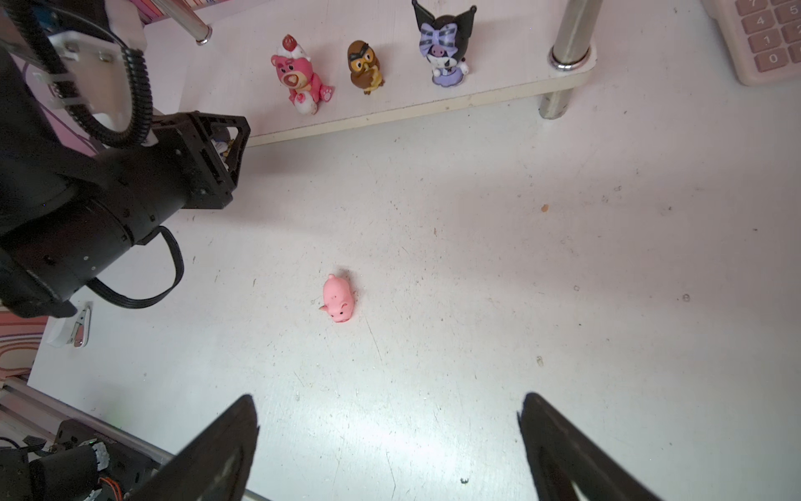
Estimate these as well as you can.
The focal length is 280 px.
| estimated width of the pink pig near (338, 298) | 3.4 cm. |
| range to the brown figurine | 26.9 cm. |
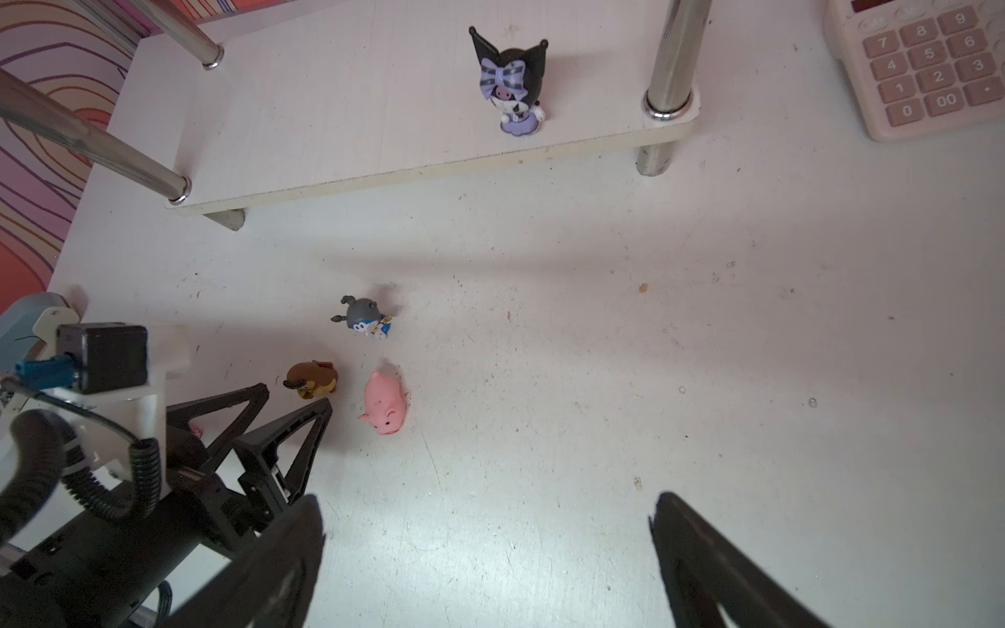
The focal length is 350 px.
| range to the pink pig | 30.0 cm. |
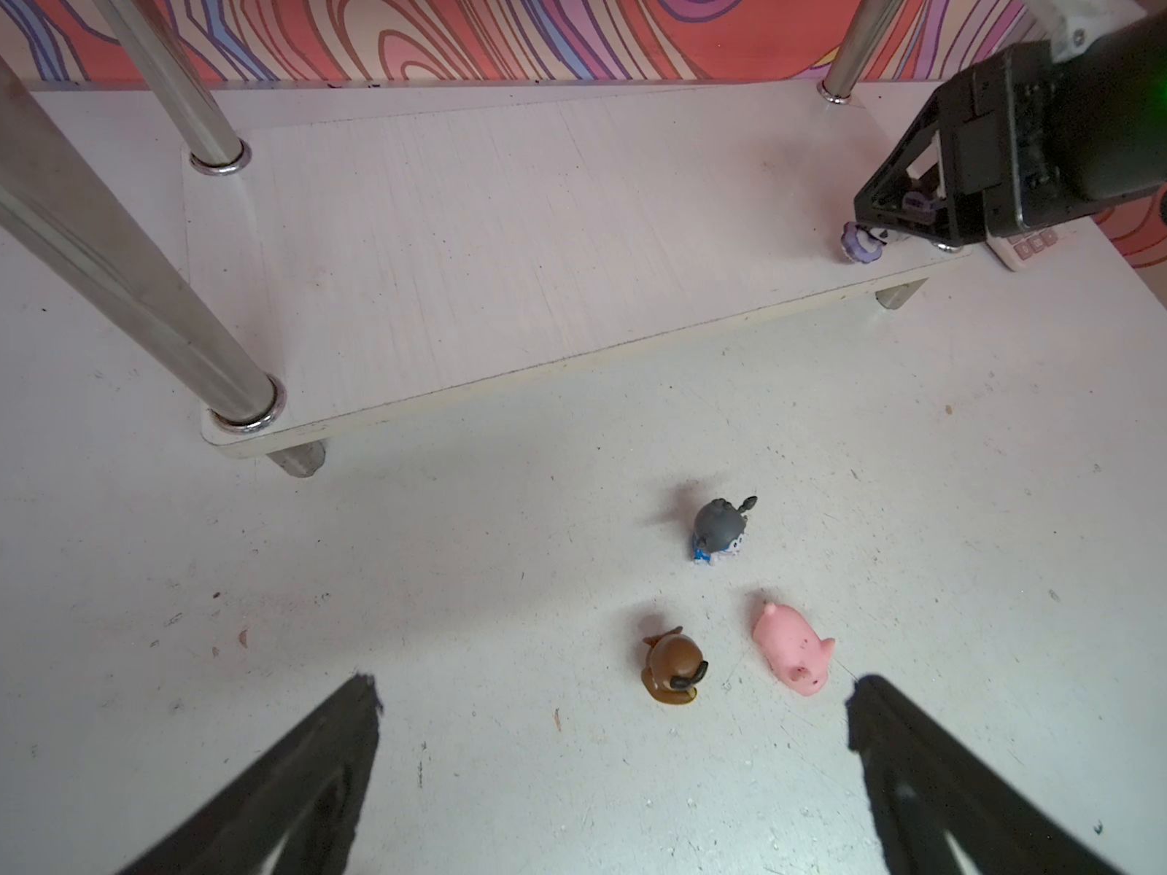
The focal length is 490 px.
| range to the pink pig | 26.6 cm. |
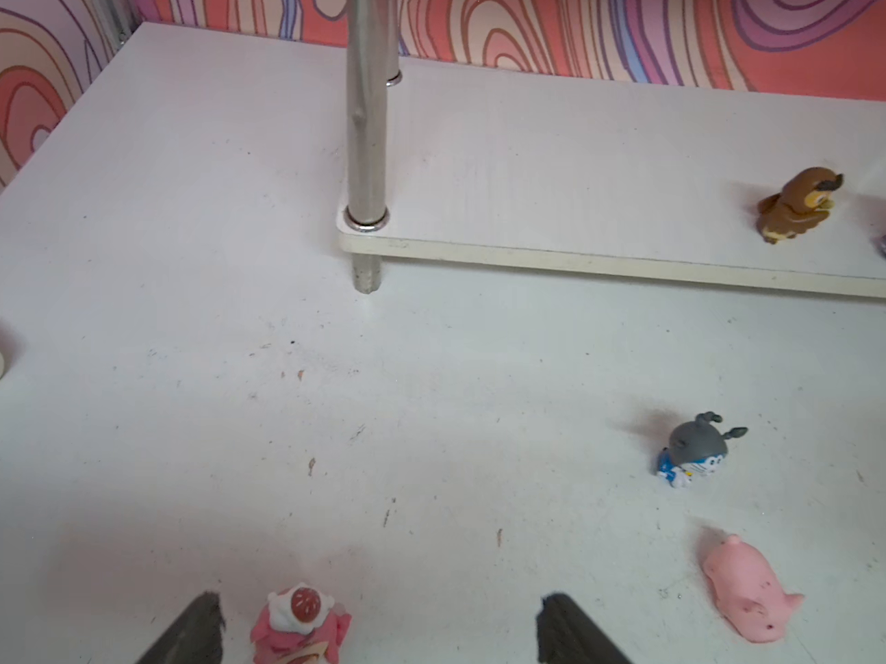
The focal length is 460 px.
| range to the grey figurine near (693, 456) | 26.8 cm. |
